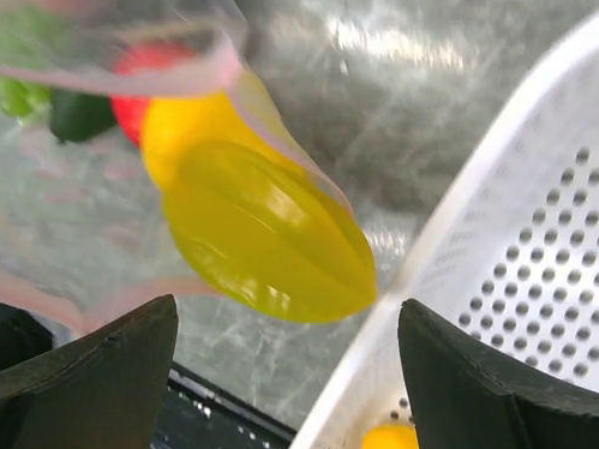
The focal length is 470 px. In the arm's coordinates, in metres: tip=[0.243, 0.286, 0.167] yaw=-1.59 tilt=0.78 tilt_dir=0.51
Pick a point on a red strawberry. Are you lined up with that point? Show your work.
Red strawberry: pixel (130, 106)
Going straight down, the gripper lands at: (327, 281)
Error right in the picture ≈ -0.139 m
Error up in the picture ≈ 0.072 m
Picture right, in the arm's axes = (cos(yaw), sin(yaw)) = (cos(-1.59), sin(-1.59)) = (-0.019, -1.000)
Picture up, in the arm's axes = (-sin(yaw), cos(yaw)) = (1.000, -0.019)
Move = error right · picture right + error up · picture up = -0.139 · (-0.019, -1.000) + 0.072 · (1.000, -0.019) = (0.075, 0.138) m
Target = tip + move = (0.243, 0.286) + (0.075, 0.138) = (0.318, 0.424) m
Distance to move = √(0.075² + 0.138²) = 0.157 m
Lined up (within 0.02 m)? 0.157 ≥ 0.02, so no
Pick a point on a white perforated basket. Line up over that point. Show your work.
White perforated basket: pixel (546, 250)
Going straight down, the gripper lands at: (327, 281)
Error right in the picture ≈ 0.074 m
Error up in the picture ≈ -0.005 m, after correcting for the viewing angle (in raw pixels, the point is above the landing spot)
Picture right, in the arm's axes = (cos(yaw), sin(yaw)) = (cos(-1.59), sin(-1.59)) = (-0.019, -1.000)
Picture up, in the arm's axes = (-sin(yaw), cos(yaw)) = (1.000, -0.019)
Move = error right · picture right + error up · picture up = 0.074 · (-0.019, -1.000) + (-0.005) · (1.000, -0.019) = (-0.006, -0.074) m
Target = tip + move = (0.243, 0.286) + (-0.006, -0.074) = (0.237, 0.212) m
Distance to move = √((-0.006)² + (-0.074)²) = 0.074 m
Lined up before moving (within 0.02 m)? 0.074 ≥ 0.02, so no
